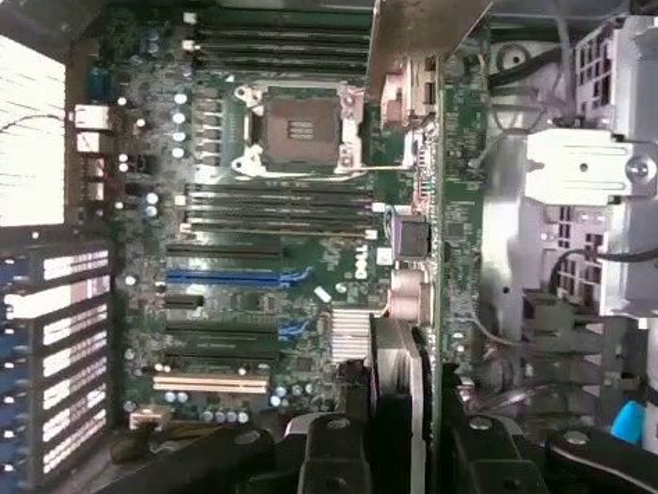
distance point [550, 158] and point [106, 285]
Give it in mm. 335
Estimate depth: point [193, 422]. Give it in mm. 442
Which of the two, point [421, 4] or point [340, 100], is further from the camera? point [340, 100]
